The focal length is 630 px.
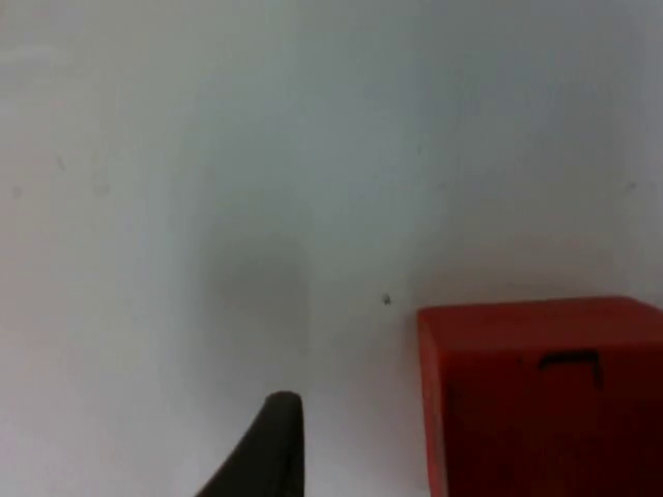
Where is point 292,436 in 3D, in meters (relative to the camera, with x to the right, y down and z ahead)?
(-0.006, 0.026, 0.098)

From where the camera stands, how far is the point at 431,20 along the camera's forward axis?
15.8 cm

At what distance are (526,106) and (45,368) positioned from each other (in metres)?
0.140

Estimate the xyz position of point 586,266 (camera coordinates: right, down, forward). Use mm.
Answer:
(63, 0, 156)

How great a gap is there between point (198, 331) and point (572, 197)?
99mm

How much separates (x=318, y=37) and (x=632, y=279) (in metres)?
0.098

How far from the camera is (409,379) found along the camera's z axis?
161 mm

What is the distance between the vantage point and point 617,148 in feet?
0.508

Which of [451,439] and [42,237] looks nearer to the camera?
[451,439]

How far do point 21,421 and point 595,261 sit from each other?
0.498ft

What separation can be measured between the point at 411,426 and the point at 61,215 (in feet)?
0.345

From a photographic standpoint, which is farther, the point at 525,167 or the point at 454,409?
the point at 525,167

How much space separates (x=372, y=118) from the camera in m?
0.159

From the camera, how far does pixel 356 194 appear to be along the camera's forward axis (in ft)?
0.523

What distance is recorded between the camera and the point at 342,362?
0.160 m

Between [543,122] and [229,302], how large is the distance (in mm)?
90

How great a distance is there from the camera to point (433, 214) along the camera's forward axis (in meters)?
0.158

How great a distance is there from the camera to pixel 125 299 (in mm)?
164

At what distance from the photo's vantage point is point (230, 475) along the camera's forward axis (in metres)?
0.085

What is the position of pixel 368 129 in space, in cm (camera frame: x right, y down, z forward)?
(1.0, -3.5, 15.9)

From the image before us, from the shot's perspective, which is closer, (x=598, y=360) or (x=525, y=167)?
(x=598, y=360)
